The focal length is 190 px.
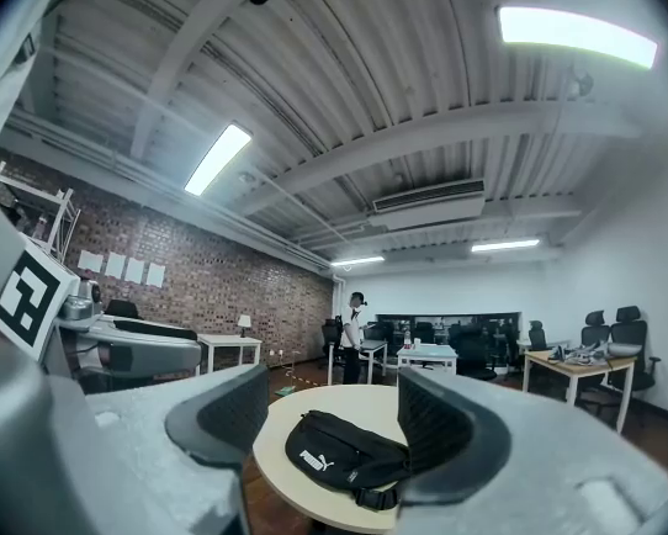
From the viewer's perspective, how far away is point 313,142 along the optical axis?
184.3 centimetres

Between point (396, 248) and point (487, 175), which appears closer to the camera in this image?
point (487, 175)

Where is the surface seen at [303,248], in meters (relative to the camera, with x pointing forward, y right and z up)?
(4.080, -0.670, 0.426)

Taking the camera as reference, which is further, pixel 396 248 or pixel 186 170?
pixel 396 248

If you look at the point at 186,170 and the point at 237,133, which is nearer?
the point at 237,133

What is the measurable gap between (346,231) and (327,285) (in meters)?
2.487

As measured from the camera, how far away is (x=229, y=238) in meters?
2.945

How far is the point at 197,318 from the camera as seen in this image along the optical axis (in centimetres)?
237.9

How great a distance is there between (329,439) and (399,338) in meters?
4.559

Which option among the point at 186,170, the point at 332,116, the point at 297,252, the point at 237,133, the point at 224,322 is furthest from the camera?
the point at 297,252

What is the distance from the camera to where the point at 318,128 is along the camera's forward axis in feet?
5.472

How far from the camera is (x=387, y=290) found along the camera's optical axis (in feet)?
15.728

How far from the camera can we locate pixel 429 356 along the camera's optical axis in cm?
212.2

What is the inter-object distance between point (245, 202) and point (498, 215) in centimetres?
389.9

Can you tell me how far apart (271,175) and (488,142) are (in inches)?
104.56

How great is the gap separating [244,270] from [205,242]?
0.858 metres

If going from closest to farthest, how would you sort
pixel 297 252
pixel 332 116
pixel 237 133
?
pixel 237 133, pixel 332 116, pixel 297 252

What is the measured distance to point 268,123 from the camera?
157.3 cm

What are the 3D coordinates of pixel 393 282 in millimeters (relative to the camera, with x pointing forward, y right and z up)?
(4741, 1574, -401)

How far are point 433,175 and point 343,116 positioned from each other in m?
1.373

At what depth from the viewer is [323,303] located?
16.755 feet

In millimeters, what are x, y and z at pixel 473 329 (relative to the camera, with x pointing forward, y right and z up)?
(2497, 2271, -993)

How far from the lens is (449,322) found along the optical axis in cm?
386.1
